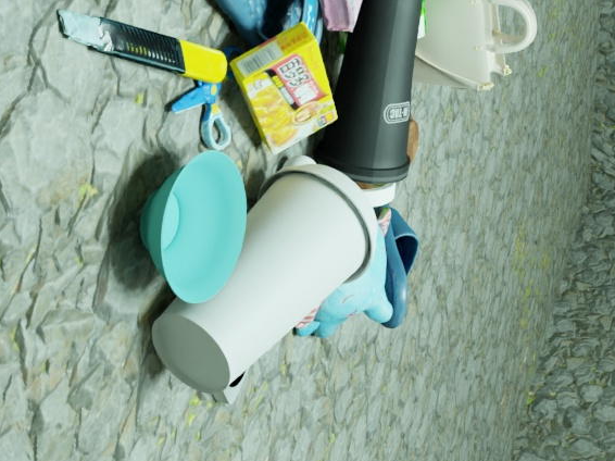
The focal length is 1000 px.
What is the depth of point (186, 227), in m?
0.78
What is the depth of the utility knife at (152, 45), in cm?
74.7
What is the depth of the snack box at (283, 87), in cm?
92.0
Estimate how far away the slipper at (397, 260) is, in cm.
126.2
